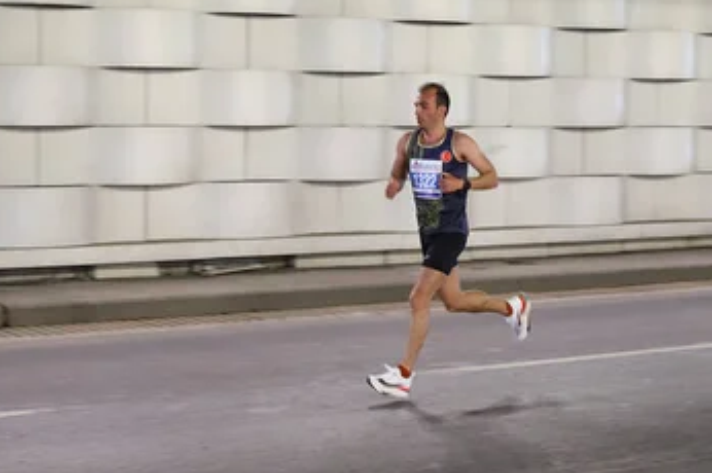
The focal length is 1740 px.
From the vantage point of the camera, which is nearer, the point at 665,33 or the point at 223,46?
the point at 223,46

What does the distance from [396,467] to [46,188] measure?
6994mm

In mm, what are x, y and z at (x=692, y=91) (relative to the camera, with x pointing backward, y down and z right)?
(-18758, -1555, 3602)

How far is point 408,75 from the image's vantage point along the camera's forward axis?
16568 millimetres

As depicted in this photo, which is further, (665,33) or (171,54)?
(665,33)

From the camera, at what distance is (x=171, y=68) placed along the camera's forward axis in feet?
49.6

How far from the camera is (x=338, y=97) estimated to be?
1618 cm

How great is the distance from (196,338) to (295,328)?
0.98 meters

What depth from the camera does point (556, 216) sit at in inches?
702

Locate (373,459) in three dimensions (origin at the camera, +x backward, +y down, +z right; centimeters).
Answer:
(-852, 109, 8)

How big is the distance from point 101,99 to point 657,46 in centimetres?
648

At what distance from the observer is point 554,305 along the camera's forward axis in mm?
15299

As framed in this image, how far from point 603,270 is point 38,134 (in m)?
5.68

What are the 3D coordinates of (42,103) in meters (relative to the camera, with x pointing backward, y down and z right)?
(-14.43, -1.10, -2.61)

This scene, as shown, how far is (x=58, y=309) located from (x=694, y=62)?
8.31 metres

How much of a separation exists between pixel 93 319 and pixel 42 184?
155cm

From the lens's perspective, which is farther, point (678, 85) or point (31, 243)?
point (678, 85)

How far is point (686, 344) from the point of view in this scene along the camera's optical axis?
1292cm

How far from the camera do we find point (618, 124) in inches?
716

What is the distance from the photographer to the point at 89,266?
15002 mm

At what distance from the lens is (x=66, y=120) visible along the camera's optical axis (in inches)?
574
